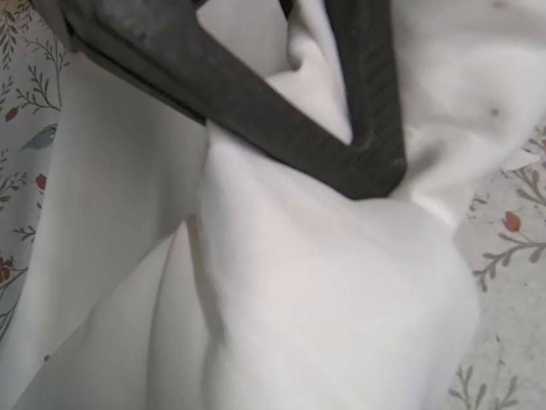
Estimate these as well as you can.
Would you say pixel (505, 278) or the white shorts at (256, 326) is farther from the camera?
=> Pixel (505, 278), by depth.
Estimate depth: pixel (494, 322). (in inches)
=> The camera is 6.3 inches from pixel (494, 322).
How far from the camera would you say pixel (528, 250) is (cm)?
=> Its depth is about 16.4 centimeters.
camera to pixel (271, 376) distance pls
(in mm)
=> About 74 millimeters.
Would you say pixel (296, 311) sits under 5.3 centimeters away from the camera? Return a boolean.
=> false
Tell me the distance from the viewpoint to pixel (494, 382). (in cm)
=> It's 15.6 centimeters away.
